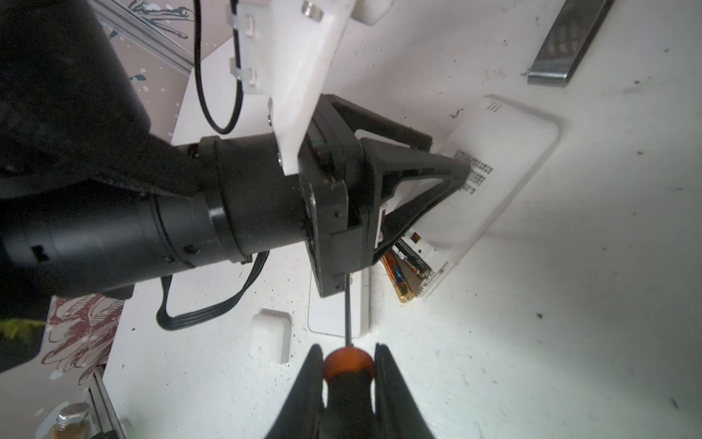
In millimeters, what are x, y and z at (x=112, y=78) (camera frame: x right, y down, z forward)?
(-74, -40, 77)

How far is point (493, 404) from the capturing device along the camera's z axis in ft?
0.447

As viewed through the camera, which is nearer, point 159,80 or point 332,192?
point 332,192

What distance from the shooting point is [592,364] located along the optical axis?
118mm

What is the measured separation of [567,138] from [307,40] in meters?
0.153

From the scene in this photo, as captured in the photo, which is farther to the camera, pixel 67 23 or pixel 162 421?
pixel 162 421

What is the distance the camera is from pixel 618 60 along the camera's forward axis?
0.446 feet

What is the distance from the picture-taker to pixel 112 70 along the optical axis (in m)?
0.077

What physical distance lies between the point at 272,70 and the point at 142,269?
0.308 feet

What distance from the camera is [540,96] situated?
155 mm

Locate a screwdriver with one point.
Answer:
[347,366]

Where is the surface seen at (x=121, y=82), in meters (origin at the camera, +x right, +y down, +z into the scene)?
(-0.074, -0.040, 0.080)

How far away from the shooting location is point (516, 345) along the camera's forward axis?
0.136 metres

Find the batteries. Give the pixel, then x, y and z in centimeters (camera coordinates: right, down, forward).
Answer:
(411, 260), at (4.2, 2.9, 16.8)

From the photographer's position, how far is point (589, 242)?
0.128 m

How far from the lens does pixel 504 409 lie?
13.3cm

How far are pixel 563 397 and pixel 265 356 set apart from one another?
219 mm

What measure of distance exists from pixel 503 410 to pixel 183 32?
82.1 cm
